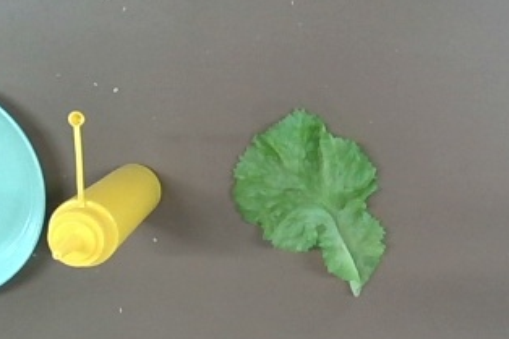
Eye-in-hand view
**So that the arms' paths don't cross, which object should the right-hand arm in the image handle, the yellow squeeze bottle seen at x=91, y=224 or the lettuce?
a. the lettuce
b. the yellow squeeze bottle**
a

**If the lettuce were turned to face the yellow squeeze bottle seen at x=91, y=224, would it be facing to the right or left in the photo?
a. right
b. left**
b

